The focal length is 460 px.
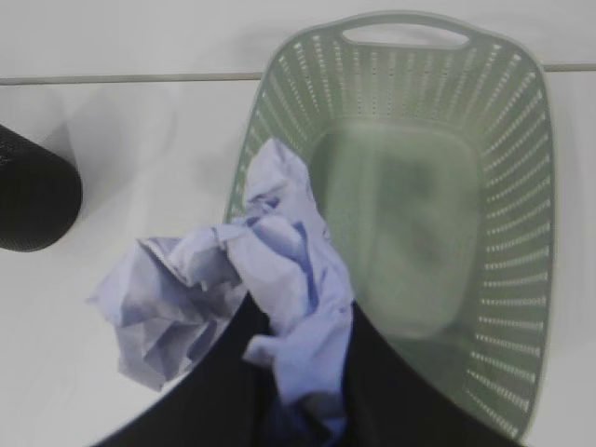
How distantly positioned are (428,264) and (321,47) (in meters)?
0.154

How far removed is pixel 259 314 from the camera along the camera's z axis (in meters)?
0.100

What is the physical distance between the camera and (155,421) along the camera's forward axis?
65mm

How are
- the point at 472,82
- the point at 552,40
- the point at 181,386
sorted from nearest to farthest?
the point at 181,386, the point at 472,82, the point at 552,40

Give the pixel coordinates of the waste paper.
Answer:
(234, 298)

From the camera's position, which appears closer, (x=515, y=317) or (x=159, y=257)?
(x=159, y=257)

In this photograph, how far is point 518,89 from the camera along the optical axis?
0.247 meters

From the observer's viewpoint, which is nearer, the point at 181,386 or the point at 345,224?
the point at 181,386

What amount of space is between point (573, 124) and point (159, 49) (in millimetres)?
321

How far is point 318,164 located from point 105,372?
0.210 meters

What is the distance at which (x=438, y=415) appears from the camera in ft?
0.216

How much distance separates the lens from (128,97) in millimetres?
379

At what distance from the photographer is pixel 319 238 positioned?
3.95 inches

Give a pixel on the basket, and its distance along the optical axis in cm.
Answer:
(521, 186), 24.9 cm

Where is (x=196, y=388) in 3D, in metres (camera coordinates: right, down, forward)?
(-0.017, 0.030, 0.074)

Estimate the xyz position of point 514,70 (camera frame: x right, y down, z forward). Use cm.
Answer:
(11.4, -7.2, 24.5)

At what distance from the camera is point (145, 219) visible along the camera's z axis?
1.144 feet

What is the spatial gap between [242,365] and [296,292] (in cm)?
1.8

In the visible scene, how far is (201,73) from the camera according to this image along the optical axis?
0.372 metres
